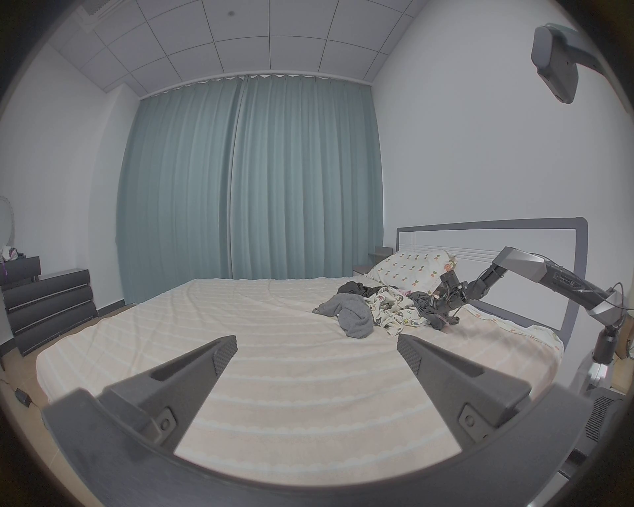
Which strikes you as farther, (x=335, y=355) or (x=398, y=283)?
(x=398, y=283)

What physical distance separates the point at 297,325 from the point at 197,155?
2000 mm

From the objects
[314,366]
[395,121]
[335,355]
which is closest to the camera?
[314,366]

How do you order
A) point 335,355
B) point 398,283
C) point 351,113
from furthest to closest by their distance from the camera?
point 351,113
point 398,283
point 335,355

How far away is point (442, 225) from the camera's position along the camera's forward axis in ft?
3.231

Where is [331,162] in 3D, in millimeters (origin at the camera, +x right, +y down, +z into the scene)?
(172, -985, 1734)

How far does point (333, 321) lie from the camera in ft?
2.264

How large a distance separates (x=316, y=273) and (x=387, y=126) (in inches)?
72.56

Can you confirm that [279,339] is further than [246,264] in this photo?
No

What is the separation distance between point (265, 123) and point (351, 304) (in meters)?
1.995

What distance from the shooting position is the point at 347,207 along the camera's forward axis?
1821 mm

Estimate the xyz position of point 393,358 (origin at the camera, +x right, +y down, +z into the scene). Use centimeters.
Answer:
(23.5, 31.8, 43.7)

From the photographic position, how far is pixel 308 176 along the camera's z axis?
171.1cm

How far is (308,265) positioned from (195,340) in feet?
4.459

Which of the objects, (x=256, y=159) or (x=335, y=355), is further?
(x=256, y=159)

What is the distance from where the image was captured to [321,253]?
5.855 ft

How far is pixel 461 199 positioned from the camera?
2.727ft

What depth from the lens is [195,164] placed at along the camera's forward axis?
1.491 m

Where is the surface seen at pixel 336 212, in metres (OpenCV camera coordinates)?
(0.225, -0.430, 1.793)

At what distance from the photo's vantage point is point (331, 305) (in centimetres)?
76.3

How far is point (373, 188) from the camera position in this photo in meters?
1.845

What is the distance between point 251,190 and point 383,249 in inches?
59.98

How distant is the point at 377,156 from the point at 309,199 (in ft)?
3.268
